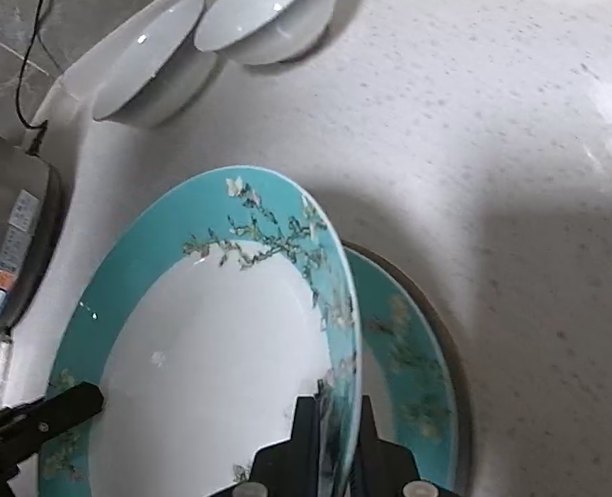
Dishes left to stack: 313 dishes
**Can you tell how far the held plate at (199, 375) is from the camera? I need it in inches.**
6.9 in

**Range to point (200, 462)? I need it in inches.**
6.2 in

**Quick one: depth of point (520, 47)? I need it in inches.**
8.0 in

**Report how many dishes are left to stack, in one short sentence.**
There are 313 dishes left to stack.

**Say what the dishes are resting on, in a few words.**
a speckled white countertop

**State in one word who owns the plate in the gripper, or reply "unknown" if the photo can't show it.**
unknown

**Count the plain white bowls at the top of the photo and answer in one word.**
two

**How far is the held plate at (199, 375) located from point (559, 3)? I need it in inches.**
11.2 in

